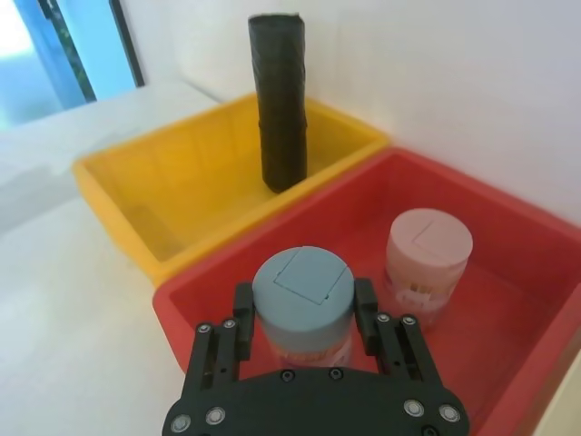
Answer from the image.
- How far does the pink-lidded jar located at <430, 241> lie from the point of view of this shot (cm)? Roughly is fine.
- Close to 22 centimeters.
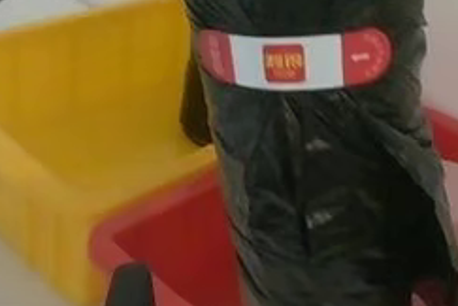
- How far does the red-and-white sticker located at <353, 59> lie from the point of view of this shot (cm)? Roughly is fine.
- Close to 13 centimeters.
